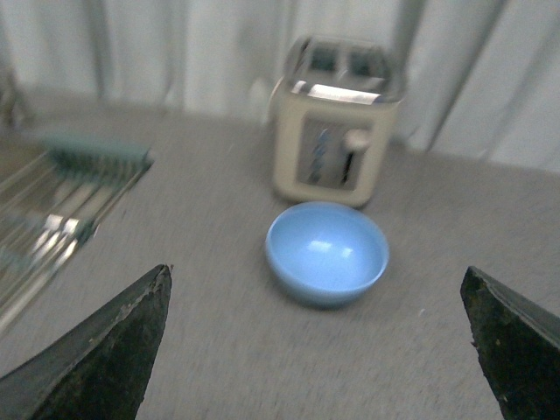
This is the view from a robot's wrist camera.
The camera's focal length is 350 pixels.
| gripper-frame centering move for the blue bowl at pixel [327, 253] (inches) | 2.0 right; 7.9 down |
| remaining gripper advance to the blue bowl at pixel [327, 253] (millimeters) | 287 |
